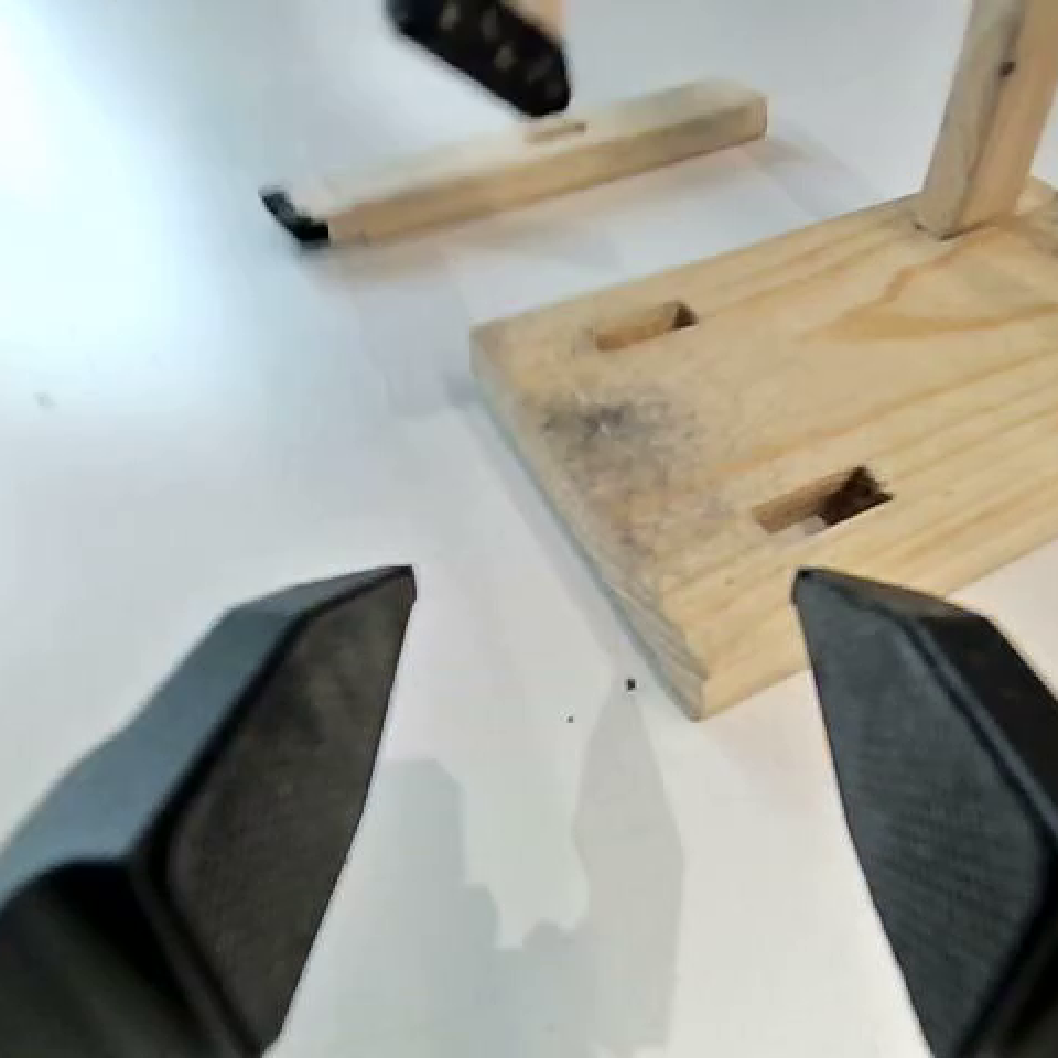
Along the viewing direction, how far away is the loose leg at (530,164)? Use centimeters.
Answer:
29.5 centimeters.
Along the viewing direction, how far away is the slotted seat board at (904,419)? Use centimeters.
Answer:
18.3 centimeters.
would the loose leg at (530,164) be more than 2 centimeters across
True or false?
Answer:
True.
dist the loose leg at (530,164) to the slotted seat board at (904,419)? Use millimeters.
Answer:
209 millimeters.
